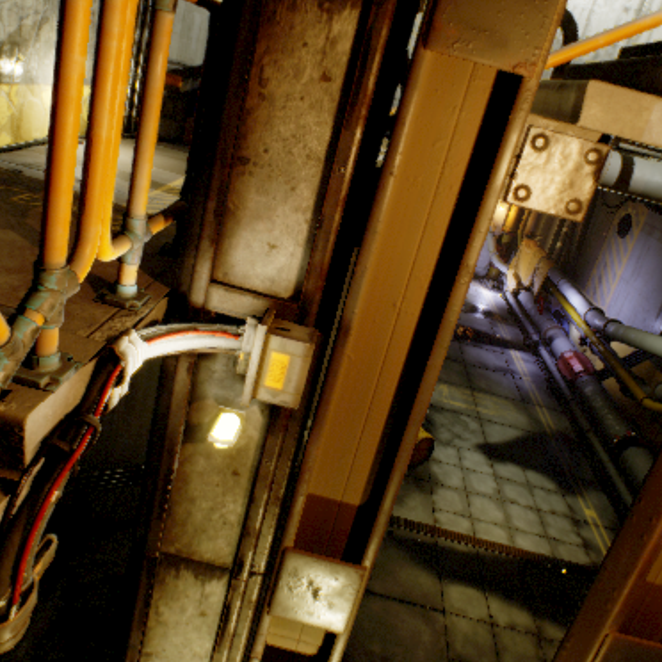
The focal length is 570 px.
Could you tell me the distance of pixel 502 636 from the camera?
29.7 feet

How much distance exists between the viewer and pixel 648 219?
56.3 feet

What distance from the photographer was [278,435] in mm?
2870

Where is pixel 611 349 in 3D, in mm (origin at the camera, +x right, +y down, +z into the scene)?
(8287, 482, 16800)

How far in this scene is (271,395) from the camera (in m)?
2.59

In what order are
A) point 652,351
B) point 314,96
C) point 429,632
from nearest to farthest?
point 314,96, point 429,632, point 652,351

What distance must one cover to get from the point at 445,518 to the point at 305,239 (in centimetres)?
964

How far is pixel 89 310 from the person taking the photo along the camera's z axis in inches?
93.6

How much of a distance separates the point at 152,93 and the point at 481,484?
37.9 ft

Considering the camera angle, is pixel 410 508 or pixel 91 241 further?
pixel 410 508

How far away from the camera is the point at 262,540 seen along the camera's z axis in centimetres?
324

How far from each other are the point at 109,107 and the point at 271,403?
140 cm

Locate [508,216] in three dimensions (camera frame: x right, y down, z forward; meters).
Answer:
(8.05, -5.28, 25.24)

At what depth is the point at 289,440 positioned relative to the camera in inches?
117

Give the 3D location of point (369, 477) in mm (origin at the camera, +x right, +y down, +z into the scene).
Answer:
(205, 755, 3107)

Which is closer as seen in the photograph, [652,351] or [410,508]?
[410,508]

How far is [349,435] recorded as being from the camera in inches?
119

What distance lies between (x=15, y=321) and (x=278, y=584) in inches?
84.5

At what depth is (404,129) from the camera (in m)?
2.20

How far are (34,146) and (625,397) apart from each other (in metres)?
16.5

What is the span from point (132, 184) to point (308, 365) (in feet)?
3.48

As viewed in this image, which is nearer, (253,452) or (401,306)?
(401,306)

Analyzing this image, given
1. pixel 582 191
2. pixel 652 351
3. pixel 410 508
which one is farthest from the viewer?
pixel 652 351
